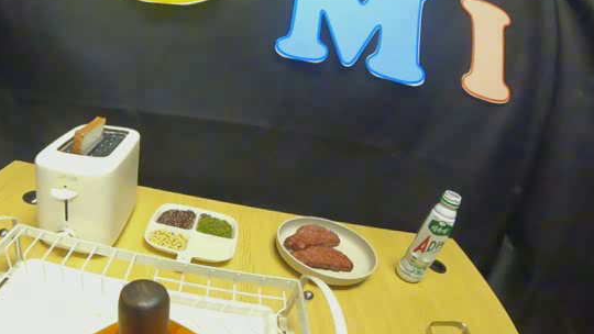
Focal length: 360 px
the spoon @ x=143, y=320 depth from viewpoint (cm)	8.2
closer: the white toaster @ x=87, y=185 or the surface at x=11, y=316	surface at x=11, y=316
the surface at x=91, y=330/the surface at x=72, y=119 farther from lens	surface at x=72, y=119
